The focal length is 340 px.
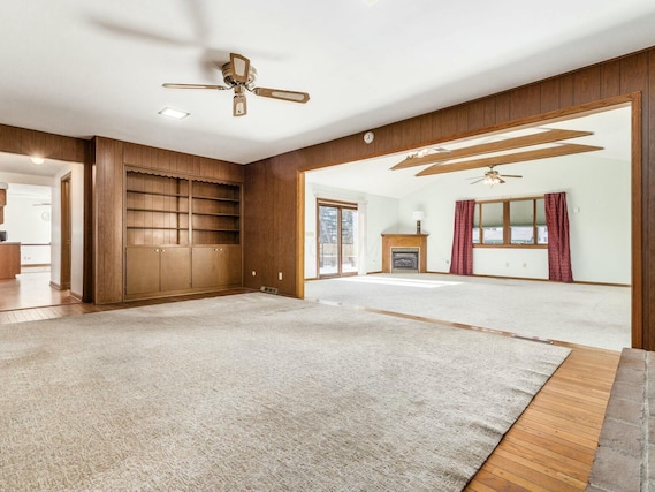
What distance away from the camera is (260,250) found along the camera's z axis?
656cm

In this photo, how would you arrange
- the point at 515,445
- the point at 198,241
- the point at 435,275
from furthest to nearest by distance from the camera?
the point at 435,275, the point at 198,241, the point at 515,445

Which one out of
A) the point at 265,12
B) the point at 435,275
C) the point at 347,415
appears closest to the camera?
the point at 347,415

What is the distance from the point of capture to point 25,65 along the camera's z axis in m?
3.04

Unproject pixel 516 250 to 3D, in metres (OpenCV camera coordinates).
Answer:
(5.04, 0.13, 8.76)

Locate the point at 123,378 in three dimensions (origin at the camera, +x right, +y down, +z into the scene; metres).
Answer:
(-1.36, 0.88, 2.30)

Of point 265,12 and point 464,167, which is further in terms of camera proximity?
point 464,167

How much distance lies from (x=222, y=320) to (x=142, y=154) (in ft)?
11.2

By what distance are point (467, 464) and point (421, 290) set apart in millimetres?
5408

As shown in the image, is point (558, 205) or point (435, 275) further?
point (435, 275)

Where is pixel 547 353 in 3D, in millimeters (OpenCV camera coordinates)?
(1819, 885, 2707)

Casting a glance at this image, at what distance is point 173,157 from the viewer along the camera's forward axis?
19.7 ft

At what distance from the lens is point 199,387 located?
2147 mm

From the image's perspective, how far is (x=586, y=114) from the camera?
3.06 meters

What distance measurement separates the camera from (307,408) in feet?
6.10

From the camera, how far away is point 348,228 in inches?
386

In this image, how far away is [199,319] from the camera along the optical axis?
403 centimetres

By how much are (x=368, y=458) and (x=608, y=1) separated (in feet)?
10.0

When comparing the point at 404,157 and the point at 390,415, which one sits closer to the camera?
the point at 390,415

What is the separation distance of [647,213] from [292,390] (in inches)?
120

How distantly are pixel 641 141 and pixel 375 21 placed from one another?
7.70ft

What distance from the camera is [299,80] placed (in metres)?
3.28

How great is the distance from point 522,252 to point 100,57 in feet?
30.4
